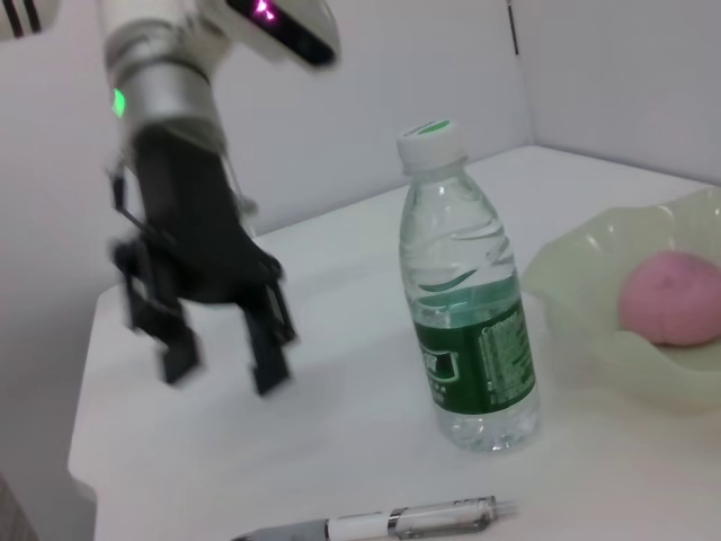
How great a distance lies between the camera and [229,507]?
1.295ft

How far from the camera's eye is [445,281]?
339 mm

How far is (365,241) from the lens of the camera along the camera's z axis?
76.4 cm

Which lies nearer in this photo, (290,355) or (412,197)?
(412,197)

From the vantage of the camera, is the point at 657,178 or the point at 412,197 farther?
the point at 657,178

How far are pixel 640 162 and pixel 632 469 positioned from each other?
1.622ft

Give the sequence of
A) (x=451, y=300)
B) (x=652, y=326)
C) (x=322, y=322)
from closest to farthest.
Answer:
(x=451, y=300) → (x=652, y=326) → (x=322, y=322)

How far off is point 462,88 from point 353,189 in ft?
0.655

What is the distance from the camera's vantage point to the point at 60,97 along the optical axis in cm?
77.6

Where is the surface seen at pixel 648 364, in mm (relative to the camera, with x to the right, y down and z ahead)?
(139, 46, 341)

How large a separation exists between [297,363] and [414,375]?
106 mm

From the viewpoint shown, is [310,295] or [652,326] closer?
[652,326]

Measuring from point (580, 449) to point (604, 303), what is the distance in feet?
0.437

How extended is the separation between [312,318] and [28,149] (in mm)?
418

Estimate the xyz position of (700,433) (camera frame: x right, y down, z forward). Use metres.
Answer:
(0.171, 0.083, 0.355)

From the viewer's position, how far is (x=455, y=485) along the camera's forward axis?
1.194 ft

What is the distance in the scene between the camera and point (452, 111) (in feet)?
3.038

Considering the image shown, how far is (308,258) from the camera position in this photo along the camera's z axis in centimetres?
76.1

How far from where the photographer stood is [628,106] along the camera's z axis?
0.740 meters

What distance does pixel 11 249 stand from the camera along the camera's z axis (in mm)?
808

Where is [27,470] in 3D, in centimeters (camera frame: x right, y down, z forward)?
(-44.5, 25.9, 90.0)

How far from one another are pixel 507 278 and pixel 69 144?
631mm

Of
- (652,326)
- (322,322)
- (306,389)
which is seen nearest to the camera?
(652,326)
